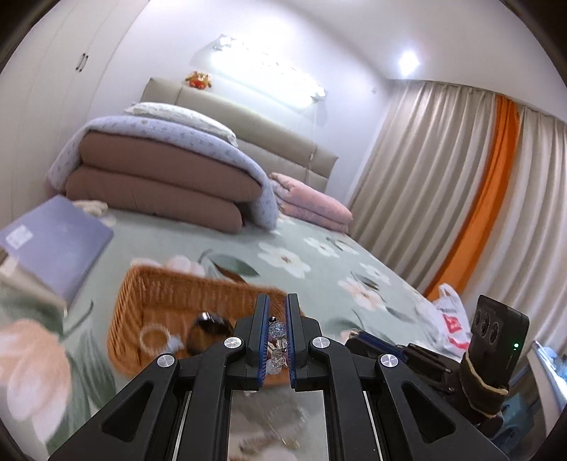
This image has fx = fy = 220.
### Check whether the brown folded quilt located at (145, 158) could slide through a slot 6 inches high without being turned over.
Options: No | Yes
No

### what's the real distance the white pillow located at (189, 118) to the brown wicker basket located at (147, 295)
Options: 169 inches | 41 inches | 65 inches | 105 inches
41 inches

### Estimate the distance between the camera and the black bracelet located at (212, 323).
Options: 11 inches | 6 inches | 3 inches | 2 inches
11 inches

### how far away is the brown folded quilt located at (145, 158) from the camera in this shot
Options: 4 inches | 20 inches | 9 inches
20 inches

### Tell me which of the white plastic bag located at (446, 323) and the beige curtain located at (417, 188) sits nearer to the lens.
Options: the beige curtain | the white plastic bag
the white plastic bag

